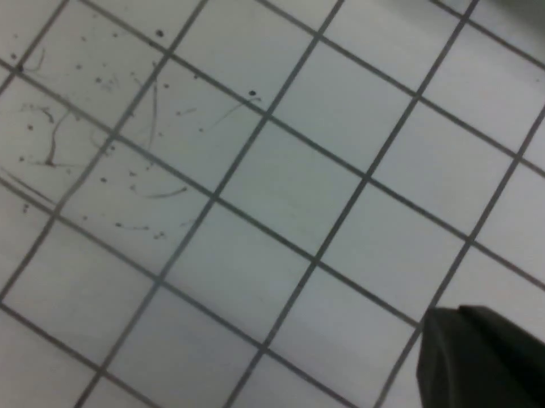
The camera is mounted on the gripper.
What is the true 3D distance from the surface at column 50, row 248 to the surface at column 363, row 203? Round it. 5in
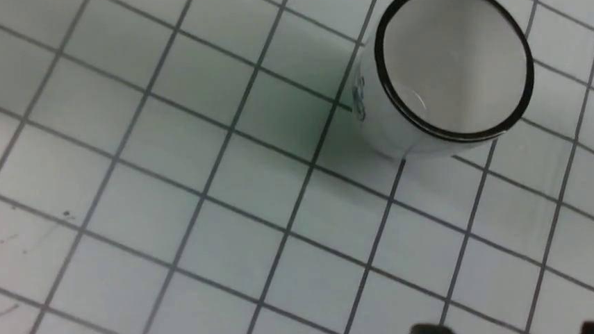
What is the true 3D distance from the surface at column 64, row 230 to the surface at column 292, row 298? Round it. 5in
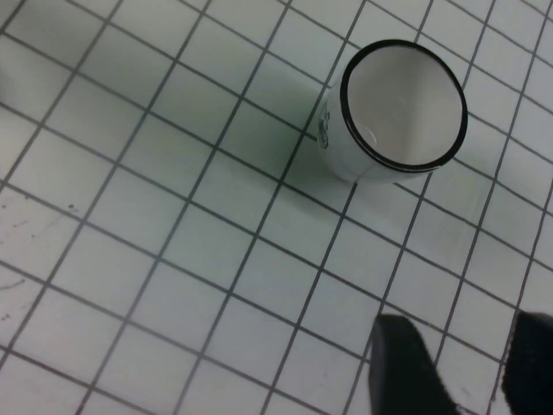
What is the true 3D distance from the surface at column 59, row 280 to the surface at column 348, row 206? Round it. 7in
